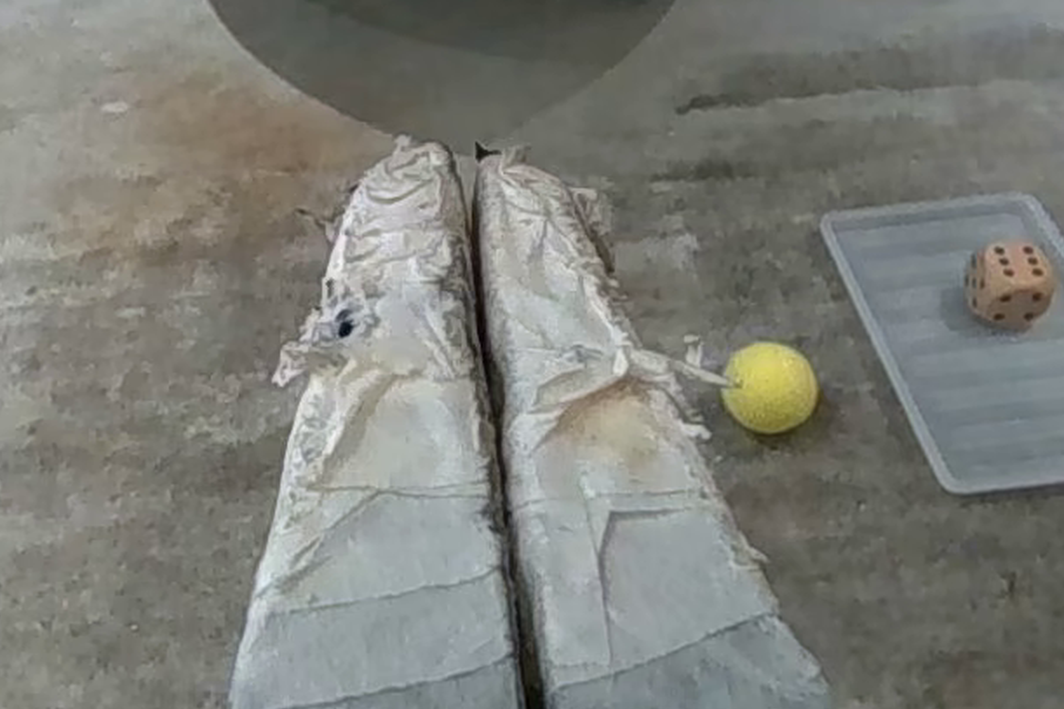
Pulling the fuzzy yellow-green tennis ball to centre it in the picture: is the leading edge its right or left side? left
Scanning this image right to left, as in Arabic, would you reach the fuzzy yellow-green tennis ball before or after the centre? before
